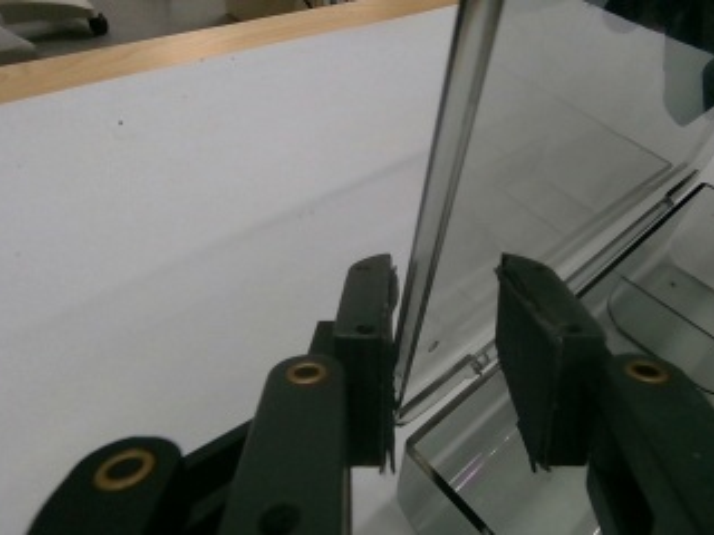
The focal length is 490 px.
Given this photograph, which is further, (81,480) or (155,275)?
(155,275)

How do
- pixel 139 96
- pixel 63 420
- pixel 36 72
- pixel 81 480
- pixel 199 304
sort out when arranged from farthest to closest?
pixel 36 72 → pixel 139 96 → pixel 199 304 → pixel 63 420 → pixel 81 480

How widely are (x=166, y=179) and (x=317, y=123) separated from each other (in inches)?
3.72

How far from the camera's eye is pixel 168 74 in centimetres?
32.2

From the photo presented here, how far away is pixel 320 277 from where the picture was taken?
21.0cm

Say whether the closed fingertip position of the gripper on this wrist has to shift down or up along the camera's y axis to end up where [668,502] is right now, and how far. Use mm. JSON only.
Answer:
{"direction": "down", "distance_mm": 17}

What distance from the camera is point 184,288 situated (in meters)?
0.203

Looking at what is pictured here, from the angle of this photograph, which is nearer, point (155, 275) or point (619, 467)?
point (619, 467)

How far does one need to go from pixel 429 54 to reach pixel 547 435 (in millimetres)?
358

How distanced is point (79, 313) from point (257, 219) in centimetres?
8.2

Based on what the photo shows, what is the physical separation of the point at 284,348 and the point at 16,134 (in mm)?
201

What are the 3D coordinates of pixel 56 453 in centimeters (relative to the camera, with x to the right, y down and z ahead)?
(-9.2, 5.7, 15.6)

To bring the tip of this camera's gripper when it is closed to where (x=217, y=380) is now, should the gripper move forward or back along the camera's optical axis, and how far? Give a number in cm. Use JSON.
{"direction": "forward", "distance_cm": 6.3}

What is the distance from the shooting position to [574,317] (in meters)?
0.073

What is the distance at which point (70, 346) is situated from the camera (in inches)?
7.18

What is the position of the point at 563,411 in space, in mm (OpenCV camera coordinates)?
(31, 21, 69)

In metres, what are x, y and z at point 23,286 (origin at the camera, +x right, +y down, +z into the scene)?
(-0.131, 0.007, 0.201)

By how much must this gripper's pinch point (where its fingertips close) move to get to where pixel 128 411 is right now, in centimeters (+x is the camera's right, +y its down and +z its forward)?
(-9.4, 4.0, 5.4)

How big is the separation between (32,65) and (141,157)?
17.7cm

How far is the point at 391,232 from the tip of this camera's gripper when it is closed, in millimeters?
121

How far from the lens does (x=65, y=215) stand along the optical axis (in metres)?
0.229

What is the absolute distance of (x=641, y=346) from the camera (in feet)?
0.628

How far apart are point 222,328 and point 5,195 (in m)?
0.133

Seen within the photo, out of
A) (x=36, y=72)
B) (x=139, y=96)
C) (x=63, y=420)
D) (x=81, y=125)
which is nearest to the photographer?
(x=63, y=420)

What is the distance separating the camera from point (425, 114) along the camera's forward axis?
309 mm

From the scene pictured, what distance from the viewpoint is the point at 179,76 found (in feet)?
1.056

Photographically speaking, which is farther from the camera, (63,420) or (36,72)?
(36,72)
